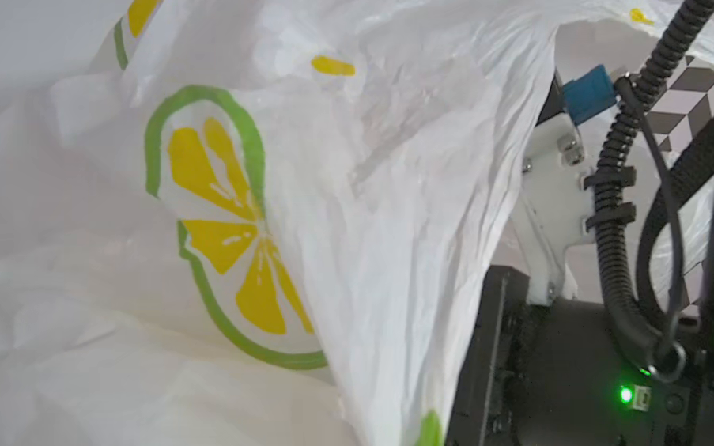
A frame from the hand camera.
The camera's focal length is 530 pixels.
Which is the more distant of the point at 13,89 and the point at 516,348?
The point at 13,89
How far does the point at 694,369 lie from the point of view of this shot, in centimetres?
14.0 cm
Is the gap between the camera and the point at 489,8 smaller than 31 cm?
Yep
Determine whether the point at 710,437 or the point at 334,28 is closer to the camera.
The point at 710,437
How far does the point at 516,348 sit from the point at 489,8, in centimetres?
10.2 cm
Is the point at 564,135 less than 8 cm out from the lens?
Nope
